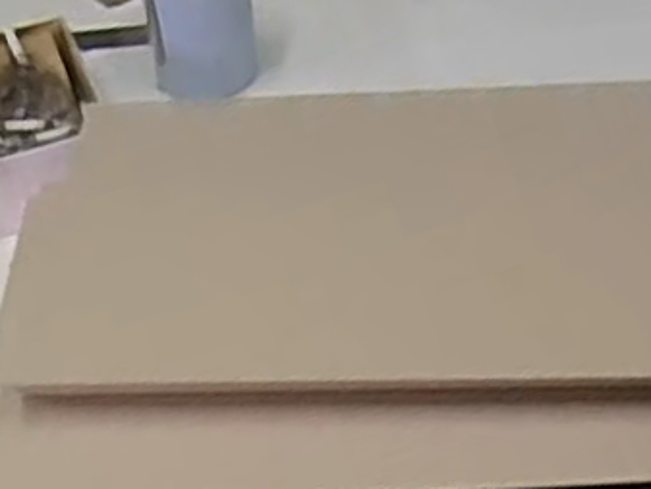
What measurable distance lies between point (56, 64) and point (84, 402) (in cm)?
39.3

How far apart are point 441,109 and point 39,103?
1.136 feet

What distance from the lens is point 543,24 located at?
37.30 inches

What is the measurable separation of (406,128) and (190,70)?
0.921ft

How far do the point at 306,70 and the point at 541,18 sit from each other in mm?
200

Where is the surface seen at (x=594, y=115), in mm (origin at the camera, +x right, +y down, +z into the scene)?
(139, -67, 626)

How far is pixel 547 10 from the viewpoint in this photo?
0.965 metres

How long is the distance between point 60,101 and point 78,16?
0.193 m

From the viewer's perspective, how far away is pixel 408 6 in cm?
96.8

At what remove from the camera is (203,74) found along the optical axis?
880mm

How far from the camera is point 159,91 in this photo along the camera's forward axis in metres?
0.895

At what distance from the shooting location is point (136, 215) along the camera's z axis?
0.617 m

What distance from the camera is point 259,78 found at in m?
0.900

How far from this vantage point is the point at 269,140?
2.099ft

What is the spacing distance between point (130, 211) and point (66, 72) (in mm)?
285

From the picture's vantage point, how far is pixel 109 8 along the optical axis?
3.377 feet

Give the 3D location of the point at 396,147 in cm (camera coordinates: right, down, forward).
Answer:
(3.8, -5.2, 63.9)

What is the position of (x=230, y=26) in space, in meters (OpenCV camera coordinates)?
(-0.070, -0.161, 0.872)
